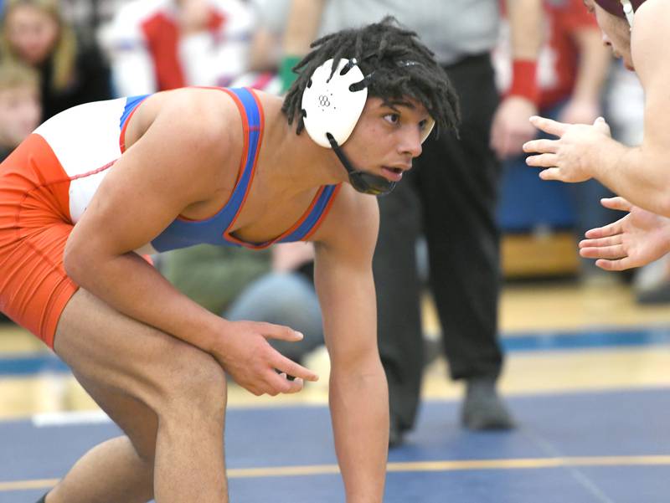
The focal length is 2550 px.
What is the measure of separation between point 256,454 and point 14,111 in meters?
4.67

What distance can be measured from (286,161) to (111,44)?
8.48m

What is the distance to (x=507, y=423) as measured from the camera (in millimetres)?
8805

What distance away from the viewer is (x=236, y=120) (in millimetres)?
5457

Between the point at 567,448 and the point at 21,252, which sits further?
the point at 567,448

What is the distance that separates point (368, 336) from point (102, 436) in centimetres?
308

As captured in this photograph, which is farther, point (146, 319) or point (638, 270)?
point (638, 270)

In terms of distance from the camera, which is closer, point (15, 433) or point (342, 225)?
point (342, 225)

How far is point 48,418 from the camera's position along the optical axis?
380 inches

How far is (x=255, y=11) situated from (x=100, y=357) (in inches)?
360

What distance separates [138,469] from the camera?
6.21m

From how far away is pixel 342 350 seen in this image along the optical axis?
599cm

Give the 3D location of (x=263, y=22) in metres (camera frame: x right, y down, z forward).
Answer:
(-0.37, -1.19, 13.17)

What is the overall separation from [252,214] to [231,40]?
817 cm

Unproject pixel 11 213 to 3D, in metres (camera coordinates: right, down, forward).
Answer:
(-0.74, -0.09, 5.83)

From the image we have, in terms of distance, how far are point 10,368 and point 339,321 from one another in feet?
20.2

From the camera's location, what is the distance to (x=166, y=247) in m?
5.95

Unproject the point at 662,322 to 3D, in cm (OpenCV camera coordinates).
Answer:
(167, 36, 1302)

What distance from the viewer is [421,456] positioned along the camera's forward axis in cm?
812

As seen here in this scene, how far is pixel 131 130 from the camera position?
5773 millimetres

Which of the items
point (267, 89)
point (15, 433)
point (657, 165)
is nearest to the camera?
point (657, 165)

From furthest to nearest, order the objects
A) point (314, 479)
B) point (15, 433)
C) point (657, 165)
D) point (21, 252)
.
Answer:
point (15, 433) → point (314, 479) → point (21, 252) → point (657, 165)

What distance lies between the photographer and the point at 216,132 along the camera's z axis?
17.4 feet
